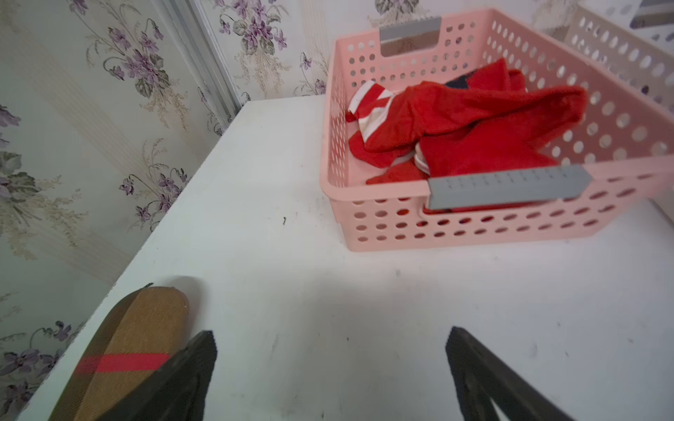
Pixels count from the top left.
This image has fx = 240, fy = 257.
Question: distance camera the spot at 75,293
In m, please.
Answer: 0.263 m

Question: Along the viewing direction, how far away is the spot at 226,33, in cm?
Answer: 40.1 cm

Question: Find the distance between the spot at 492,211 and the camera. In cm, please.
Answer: 15.7 cm

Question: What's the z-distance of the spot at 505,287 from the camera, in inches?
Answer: 6.8 in

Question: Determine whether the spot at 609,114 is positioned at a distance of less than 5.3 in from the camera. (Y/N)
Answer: N

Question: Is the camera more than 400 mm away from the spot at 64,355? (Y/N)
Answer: N

